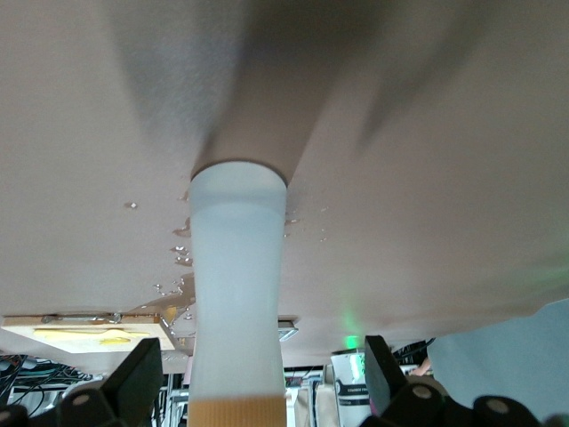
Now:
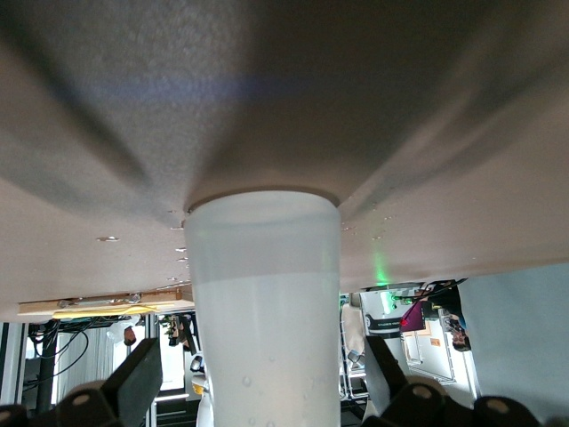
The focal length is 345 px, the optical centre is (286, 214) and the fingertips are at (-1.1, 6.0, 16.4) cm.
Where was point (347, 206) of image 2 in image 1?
[297, 191]
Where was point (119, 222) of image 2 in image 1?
[146, 184]
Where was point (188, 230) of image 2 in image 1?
[189, 198]
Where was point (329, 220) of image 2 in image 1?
[278, 198]
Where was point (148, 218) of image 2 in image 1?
[165, 182]
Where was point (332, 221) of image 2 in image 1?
[279, 200]
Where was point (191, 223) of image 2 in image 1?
[192, 190]
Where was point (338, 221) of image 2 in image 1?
[284, 201]
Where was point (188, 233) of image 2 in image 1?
[189, 202]
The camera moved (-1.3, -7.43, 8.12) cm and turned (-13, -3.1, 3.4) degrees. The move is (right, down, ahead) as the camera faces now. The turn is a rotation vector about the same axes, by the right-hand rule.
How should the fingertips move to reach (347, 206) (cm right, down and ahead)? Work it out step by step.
Same point in image 1: (297, 191)
Lens distortion: small
Without the rotation = (297, 191) rotated by (13, 3.1, -3.4) degrees = (313, 108)
Shift in y = 108 - 206 = -98 px
Pixels from centre = 108 - 214 = -106 px
Depth = (focal length * move down - pixels from centre * move ahead) / shift = (345 * (-7.43) - (-106) * 8.12) / (-98) = (-2563.35 - (-860.72)) / (-98) = -1702.63 / (-98) = 17.4 cm
Right of the camera = (x - centre x) * depth / focal length = (347 - 286) * 17.4 / 345 = 3.1 cm
Down from the camera = (y - centre y) * depth / focal length = (206 - 214) * 17.4 / 345 = -0.4 cm
From the fingertips = (right, down, depth) - fingertips = (3.1, -0.4, 17.4) - (-1.1, 6.0, 16.4) = (4.2, -6.4, 1.0) cm
Between the fingers? no
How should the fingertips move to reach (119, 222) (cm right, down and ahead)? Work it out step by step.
Same point in image 1: (146, 184)
Lens distortion: small
Without the rotation = (146, 184) rotated by (13, 3.1, -3.4) degrees = (158, 112)
Shift in y = 112 - 222 = -110 px
Pixels from centre = 112 - 214 = -102 px
Depth = (focal length * move down - pixels from centre * move ahead) / shift = (345 * (-7.43) - (-102) * 8.12) / (-110) = (-2563.35 - (-828.24)) / (-110) = -1735.11 / (-110) = 15.8 cm
Right of the camera = (x - centre x) * depth / focal length = (119 - 286) * 15.8 / 345 = -7.6 cm
Down from the camera = (y - centre y) * depth / focal length = (222 - 214) * 15.8 / 345 = 0.4 cm
From the fingertips = (right, down, depth) - fingertips = (-7.6, 0.4, 15.8) - (-1.1, 6.0, 16.4) = (-6.5, -5.6, -0.6) cm
Between the fingers? no
